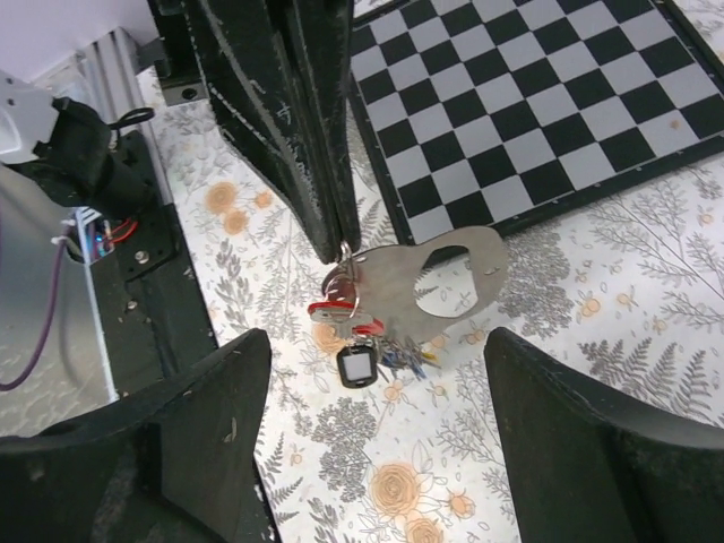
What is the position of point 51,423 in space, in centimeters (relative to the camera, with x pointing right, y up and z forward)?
(-32.9, -16.2, 52.5)

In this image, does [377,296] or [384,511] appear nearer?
[377,296]

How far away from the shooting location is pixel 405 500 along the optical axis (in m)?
0.393

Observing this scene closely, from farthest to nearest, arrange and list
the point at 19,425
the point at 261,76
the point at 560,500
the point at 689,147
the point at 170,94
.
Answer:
the point at 19,425 → the point at 689,147 → the point at 170,94 → the point at 261,76 → the point at 560,500

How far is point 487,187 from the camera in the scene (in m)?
0.439

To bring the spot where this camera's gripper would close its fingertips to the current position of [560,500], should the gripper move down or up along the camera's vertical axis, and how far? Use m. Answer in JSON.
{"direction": "down", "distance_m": 0.021}

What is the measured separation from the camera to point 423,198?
1.492 feet

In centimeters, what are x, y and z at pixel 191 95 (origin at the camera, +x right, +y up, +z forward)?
(-6.9, 7.2, 20.2)

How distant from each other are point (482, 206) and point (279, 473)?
298 millimetres

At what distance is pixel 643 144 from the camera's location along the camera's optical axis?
408mm

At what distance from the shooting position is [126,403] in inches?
3.58

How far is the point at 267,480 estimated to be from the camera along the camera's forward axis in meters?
0.435

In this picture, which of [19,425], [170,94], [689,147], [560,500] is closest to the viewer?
[560,500]

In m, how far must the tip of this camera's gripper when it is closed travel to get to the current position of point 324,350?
0.317

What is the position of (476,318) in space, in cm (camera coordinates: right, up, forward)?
(10.0, -4.1, 42.3)

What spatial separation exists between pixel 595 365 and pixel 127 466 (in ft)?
1.269

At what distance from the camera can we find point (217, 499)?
3.97 inches

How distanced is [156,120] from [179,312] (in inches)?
10.64

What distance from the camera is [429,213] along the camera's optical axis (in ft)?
1.470

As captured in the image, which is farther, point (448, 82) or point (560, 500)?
point (448, 82)

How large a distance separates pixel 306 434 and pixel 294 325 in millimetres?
103

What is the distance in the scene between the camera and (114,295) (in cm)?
55.4

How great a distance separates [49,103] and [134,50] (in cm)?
32.1

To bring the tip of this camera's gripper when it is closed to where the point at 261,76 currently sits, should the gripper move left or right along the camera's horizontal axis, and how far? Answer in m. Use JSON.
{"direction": "left", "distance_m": 0.036}

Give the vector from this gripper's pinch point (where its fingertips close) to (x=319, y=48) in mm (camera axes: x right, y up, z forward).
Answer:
(-18, 90, 6)

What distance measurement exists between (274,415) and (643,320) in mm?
328
